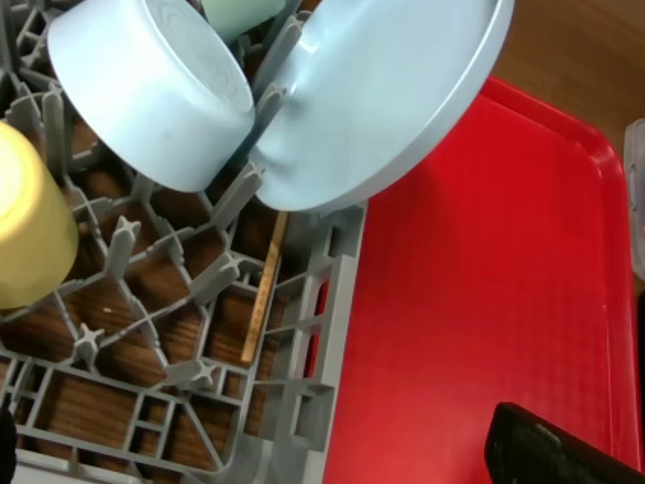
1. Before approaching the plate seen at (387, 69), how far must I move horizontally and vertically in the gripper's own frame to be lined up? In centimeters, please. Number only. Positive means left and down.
[-7, -5]
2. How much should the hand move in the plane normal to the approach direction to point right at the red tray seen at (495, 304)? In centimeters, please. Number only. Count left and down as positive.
[-20, 14]
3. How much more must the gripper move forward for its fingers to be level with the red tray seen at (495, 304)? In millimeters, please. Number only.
273
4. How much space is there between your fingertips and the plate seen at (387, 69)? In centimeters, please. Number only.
23
